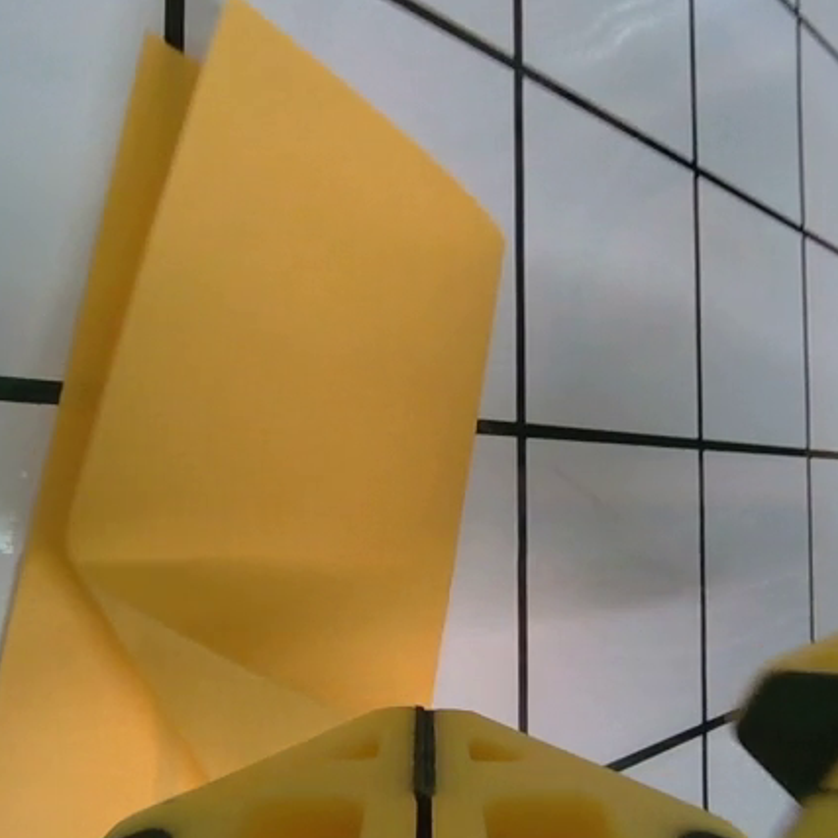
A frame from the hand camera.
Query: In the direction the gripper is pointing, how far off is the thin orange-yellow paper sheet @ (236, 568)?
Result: Roughly 5.5cm ahead of the tips.
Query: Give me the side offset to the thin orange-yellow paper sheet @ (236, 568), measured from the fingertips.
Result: About 3.6cm left.
